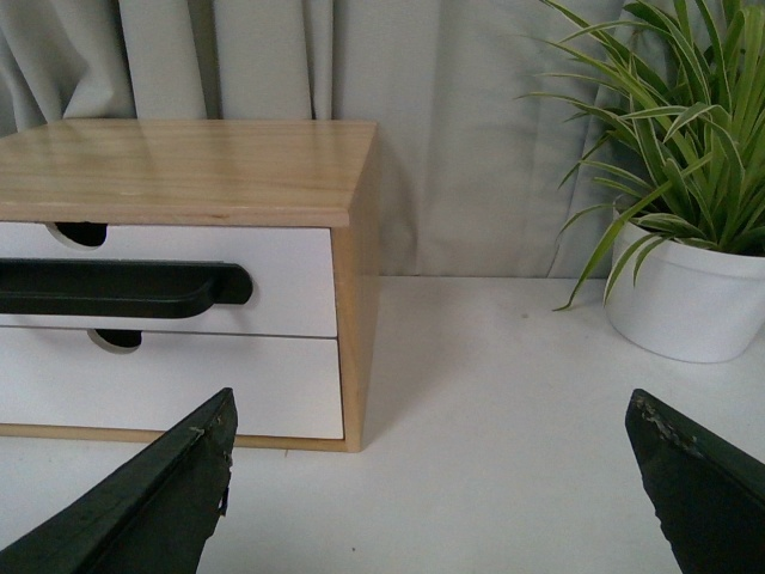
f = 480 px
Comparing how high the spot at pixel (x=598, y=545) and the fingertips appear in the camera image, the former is lower.
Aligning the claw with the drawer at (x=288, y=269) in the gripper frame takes 6.7 cm left and 6.6 cm down.
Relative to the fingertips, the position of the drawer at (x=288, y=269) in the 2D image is higher.
